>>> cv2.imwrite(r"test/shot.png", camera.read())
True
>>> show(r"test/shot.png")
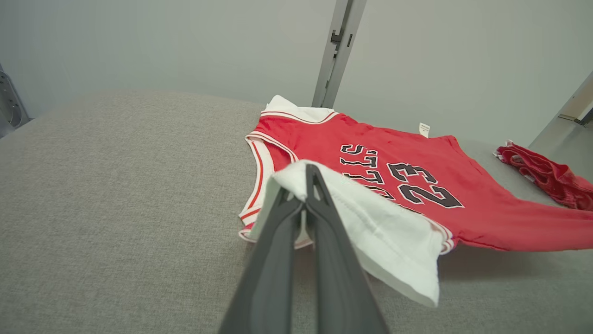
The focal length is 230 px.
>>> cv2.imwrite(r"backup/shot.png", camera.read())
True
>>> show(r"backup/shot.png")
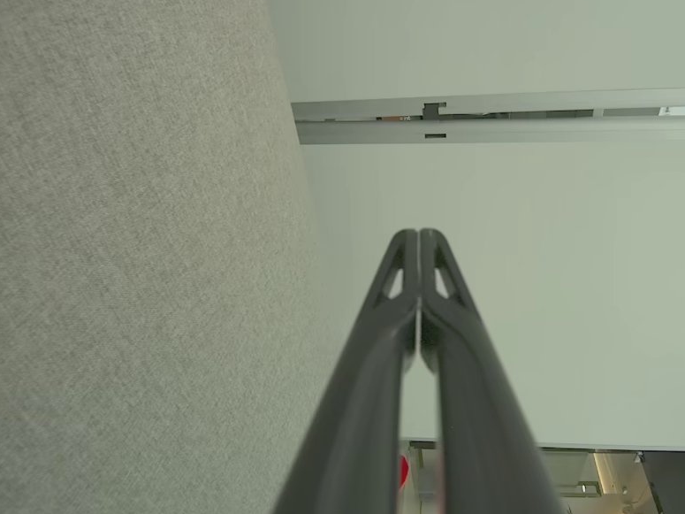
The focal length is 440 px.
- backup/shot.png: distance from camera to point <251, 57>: 11.9 in.
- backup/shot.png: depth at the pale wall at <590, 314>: 31.7 in.
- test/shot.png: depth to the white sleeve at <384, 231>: 4.9 in.
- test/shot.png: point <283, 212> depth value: 3.0 in.
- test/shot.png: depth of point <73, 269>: 6.8 in.
